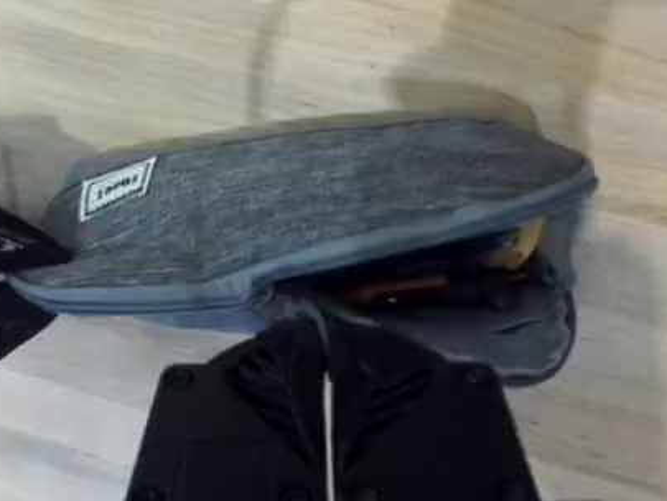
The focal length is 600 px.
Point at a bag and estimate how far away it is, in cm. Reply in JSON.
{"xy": [396, 223], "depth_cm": 21.6}
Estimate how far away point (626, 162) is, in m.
0.253
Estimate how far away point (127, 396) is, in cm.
35.1
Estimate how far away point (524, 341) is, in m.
0.235
